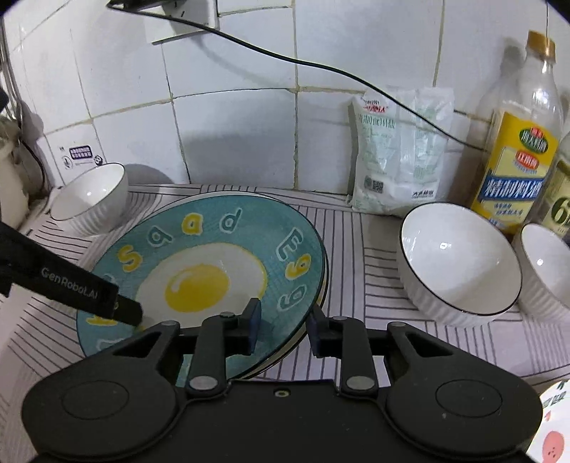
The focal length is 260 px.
[request] Please give distance of point (267, 251) from point (382, 298). In centimetres, please. Roughly is fine.
[reply] 11
[request] Please give distance of point (284, 237) from point (89, 260). In centimetres, please. Roughly is fine.
[reply] 24
[request] Please give distance of point (255, 200) from point (248, 262). In centimetres, please. Roughly is fine.
[reply] 6
[request] Determine whether point (89, 260) is located at a distance greater than 40 cm from the camera. Answer yes or no.
[reply] No
[request] Give the depth of point (267, 251) relative to the camera. In centimetres, please. Roughly is fine.
[reply] 20
